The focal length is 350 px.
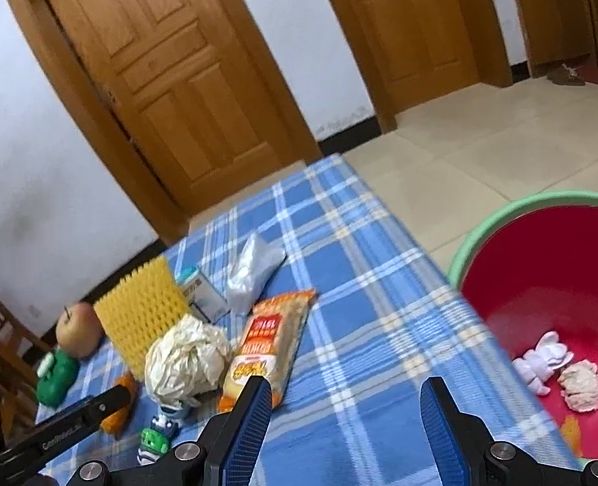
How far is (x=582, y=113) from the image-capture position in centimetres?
122.6

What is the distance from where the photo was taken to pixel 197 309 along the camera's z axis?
0.948 feet

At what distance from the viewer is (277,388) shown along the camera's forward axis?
203 mm

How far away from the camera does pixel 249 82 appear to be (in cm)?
173.1

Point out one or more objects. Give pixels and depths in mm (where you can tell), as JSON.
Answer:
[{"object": "clear plastic bag", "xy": [253, 272]}, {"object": "orange snack wrapper", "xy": [270, 342], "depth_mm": 222}]

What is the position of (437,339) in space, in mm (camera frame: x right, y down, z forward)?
(81, 56, 188)

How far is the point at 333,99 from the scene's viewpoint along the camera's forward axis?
5.501 ft

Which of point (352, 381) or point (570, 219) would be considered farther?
point (570, 219)

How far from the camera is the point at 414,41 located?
5.751ft

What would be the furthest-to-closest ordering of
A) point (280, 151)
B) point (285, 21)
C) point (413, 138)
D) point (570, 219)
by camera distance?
point (280, 151) → point (413, 138) → point (285, 21) → point (570, 219)

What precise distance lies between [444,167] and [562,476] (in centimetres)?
144.4

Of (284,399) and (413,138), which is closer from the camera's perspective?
(284,399)

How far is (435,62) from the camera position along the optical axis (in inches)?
72.36

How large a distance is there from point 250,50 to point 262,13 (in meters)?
0.198

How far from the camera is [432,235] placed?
3.518 ft

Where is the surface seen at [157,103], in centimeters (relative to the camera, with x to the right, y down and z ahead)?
(-80.4, -79.5, 172.7)

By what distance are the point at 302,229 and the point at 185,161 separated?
1796 millimetres

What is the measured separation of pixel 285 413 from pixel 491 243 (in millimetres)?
209
